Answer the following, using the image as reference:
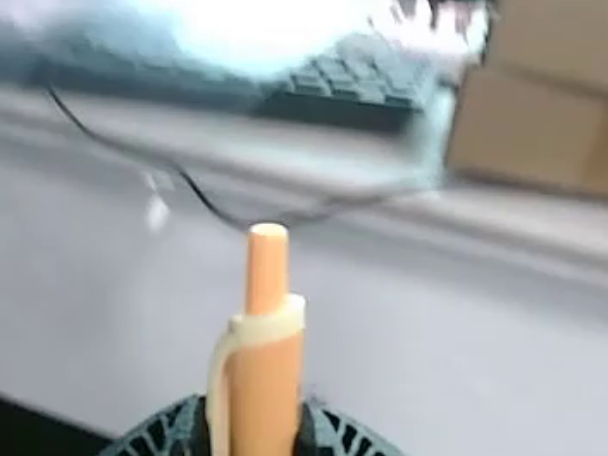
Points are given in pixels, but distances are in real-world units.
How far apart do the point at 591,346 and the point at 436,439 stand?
0.115 meters

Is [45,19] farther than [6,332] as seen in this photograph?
No

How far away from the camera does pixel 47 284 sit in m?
0.560

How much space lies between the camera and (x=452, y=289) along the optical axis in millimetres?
398

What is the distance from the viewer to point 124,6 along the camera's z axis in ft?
1.457

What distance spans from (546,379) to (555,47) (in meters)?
0.177

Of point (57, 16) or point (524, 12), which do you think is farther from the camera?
point (57, 16)

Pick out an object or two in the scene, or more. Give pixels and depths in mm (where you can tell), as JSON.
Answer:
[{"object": "orange pen", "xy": [259, 320], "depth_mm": 122}, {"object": "keyboard", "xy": [341, 80]}]

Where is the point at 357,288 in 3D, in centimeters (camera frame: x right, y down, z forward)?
(2.9, 3.3, 42.1)

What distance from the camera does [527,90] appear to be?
12.11 inches

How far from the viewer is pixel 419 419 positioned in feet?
1.464

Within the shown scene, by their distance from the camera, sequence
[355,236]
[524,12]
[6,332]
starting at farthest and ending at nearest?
[6,332]
[355,236]
[524,12]

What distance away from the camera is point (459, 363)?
413 millimetres

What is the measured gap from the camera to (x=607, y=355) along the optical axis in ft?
1.238

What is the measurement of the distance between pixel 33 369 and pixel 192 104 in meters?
0.308

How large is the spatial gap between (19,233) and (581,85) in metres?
0.399

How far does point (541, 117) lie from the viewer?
1.023 feet

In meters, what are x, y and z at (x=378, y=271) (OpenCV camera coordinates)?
(0.039, 0.023, 0.411)
